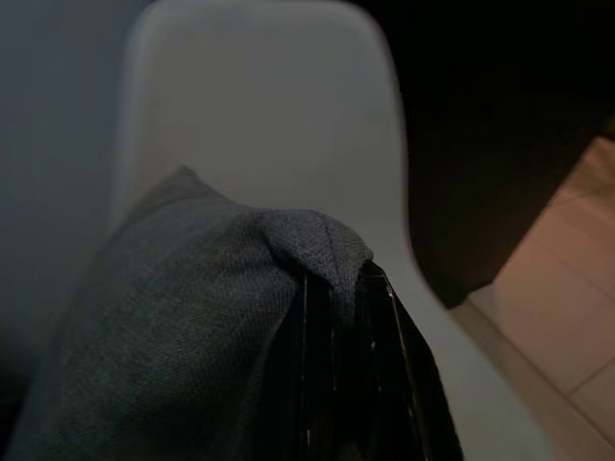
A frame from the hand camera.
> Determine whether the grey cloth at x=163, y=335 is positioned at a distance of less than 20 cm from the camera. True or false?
True
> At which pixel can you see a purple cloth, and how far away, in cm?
I don't see any purple cloth in this image.
